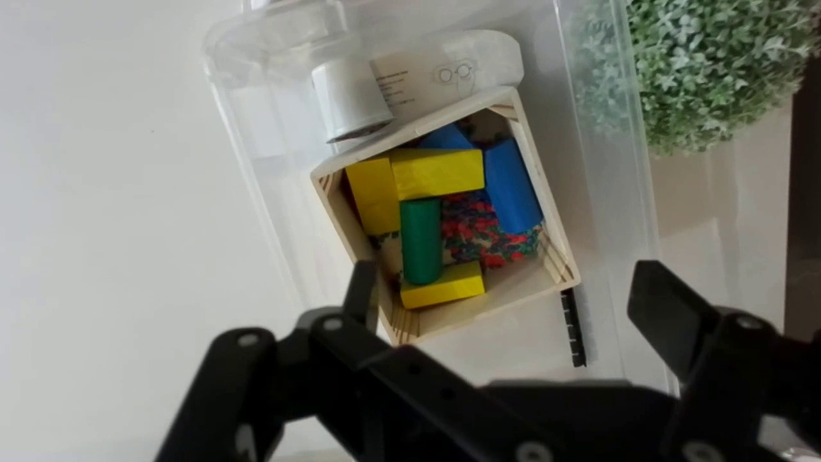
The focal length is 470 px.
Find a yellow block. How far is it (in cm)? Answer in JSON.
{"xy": [460, 284], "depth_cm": 33.5}
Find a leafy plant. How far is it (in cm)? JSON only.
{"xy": [722, 50], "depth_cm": 22.5}
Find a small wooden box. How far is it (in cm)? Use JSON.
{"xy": [542, 274], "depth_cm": 32.6}
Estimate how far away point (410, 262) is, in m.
0.34
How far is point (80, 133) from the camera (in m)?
0.34
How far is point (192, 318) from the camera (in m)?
0.38
